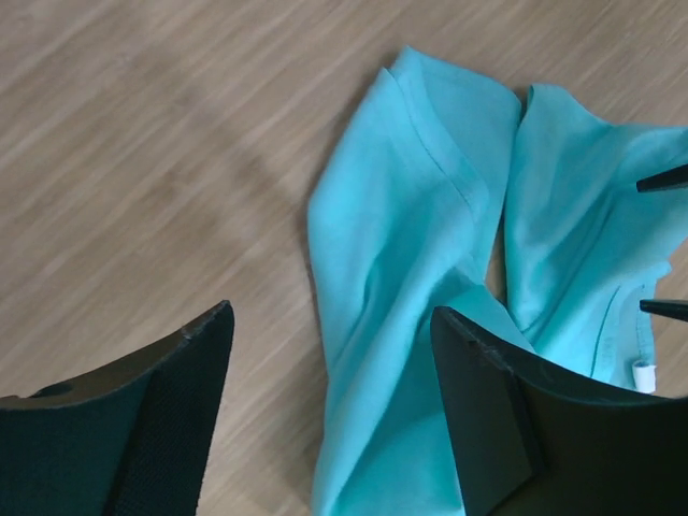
Estimate depth: the surface at column 372, row 127. Round it.

9 in

Estimate depth: the surface at column 461, row 452. Round it.

5 in

Estimate depth: the surface at column 334, row 331. Round it.

9 in

Estimate depth: the surface at column 471, row 163. Round it.

10 in

Estimate depth: the surface at column 438, row 17. Round it.

9 in

